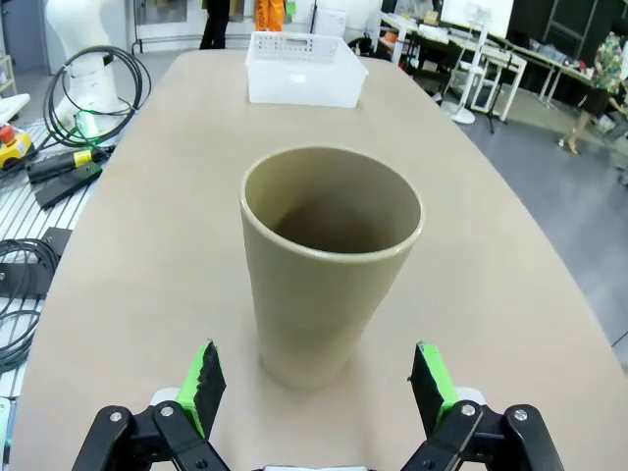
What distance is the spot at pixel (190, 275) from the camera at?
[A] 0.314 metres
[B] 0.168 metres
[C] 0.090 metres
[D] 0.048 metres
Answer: A
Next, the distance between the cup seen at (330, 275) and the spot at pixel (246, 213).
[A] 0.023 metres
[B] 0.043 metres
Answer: B
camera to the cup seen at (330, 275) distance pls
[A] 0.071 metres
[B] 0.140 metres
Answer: B
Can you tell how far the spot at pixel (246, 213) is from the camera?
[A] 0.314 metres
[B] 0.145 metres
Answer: B
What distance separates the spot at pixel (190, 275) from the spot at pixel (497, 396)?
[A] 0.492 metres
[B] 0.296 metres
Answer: B
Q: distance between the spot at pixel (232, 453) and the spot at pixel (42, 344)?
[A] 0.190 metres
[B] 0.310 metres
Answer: A
